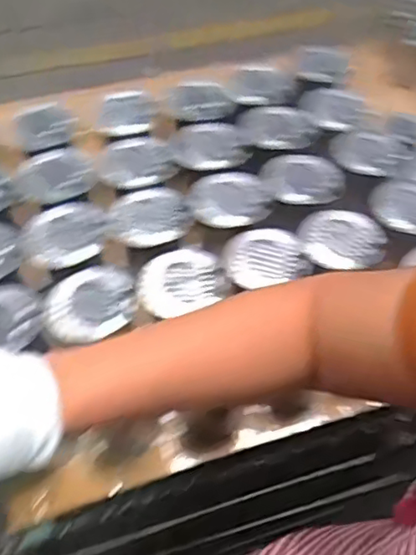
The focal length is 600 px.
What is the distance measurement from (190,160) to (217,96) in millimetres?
116

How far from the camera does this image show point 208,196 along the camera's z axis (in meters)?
0.742

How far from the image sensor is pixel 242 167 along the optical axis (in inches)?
30.71

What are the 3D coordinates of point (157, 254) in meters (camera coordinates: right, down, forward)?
(-0.059, -0.027, 0.712)

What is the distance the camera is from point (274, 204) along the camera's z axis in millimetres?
736

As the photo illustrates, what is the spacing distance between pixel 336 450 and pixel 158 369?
475 millimetres

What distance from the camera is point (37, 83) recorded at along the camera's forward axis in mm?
1414

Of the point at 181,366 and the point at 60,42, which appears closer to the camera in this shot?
the point at 181,366

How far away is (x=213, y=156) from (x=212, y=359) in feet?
1.489

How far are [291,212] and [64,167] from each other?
0.285 meters

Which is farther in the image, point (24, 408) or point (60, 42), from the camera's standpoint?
point (60, 42)

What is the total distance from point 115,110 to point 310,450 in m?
0.537

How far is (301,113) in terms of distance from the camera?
0.823 meters

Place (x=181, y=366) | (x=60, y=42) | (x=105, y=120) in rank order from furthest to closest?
(x=60, y=42), (x=105, y=120), (x=181, y=366)

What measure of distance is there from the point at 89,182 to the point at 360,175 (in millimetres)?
337

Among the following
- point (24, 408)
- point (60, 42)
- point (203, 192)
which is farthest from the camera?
point (60, 42)

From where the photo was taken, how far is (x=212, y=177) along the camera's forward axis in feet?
2.458

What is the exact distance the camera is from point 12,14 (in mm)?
1302

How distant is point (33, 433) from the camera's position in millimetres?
315

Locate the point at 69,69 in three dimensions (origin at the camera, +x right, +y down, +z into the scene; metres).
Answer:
(-0.313, -0.467, 1.418)

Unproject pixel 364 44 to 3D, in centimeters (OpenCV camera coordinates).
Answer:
(34.1, -50.3, 133.6)

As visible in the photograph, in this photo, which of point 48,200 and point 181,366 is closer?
point 181,366

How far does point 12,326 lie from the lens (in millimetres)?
649
